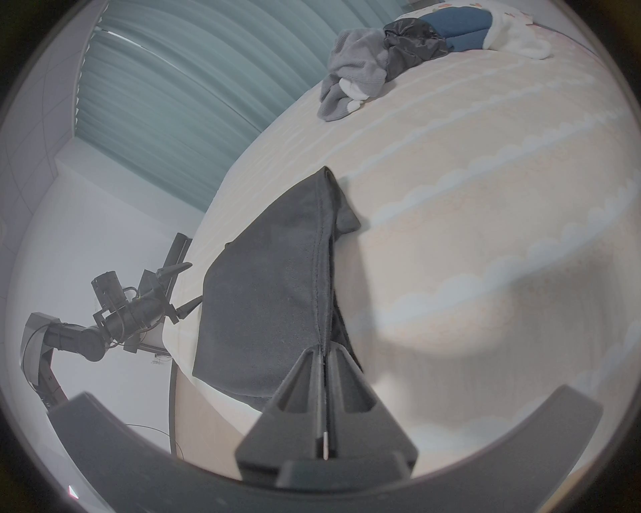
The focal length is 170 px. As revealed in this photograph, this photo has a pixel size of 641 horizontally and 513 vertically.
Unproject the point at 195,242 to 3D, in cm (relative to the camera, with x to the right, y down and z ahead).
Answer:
(-66.7, -8.1, 80.6)

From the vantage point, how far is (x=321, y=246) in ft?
0.450

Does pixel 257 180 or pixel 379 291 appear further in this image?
pixel 257 180

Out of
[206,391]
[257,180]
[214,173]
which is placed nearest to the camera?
[206,391]

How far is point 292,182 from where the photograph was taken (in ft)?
0.889

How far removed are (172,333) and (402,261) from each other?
79.0cm

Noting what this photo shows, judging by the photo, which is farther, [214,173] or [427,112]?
[214,173]

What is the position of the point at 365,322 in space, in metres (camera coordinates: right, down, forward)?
(0.030, 0.043, 0.110)

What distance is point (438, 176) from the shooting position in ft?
0.368

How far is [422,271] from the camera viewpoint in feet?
0.323

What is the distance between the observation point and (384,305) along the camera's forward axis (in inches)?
4.19

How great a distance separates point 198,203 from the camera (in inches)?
83.15

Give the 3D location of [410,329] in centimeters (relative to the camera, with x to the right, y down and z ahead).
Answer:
(5.3, 4.2, 9.0)

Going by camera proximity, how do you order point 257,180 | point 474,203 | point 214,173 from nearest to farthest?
point 474,203, point 257,180, point 214,173

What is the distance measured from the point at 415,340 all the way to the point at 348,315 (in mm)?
49

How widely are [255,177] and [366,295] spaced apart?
48.2 cm

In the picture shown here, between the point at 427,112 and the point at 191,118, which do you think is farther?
the point at 191,118

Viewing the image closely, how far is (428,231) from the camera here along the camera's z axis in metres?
0.105

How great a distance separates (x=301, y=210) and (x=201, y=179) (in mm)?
2316

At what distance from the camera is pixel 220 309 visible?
0.212 meters

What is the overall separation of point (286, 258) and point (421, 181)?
0.136 meters

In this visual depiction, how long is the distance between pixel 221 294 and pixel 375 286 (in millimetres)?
210

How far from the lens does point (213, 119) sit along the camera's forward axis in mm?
1161
